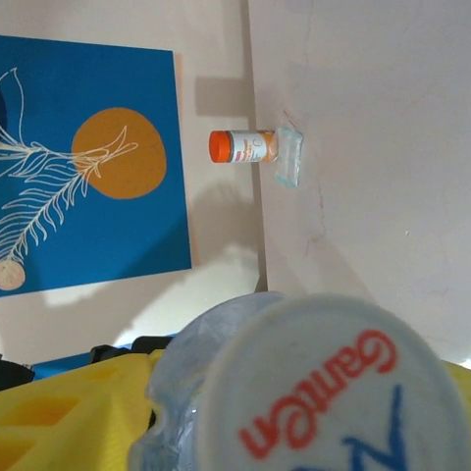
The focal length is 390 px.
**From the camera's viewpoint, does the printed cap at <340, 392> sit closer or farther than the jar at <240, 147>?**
Closer

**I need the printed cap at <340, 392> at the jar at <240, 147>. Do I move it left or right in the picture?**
Left

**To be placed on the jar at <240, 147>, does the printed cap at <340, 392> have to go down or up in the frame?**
Up

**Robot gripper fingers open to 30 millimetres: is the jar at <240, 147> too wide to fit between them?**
Yes

